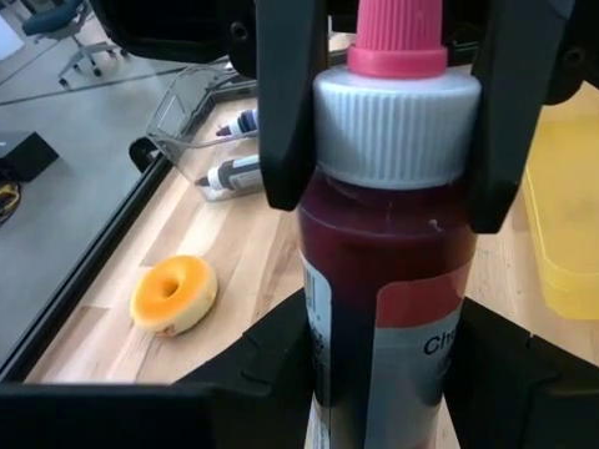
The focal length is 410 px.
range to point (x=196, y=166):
48.2 cm.
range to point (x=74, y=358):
41.4 cm.
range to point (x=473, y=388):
7.4 cm.
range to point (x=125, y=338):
40.9 cm.
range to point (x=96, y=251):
49.8 cm.
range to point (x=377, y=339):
7.1 cm.
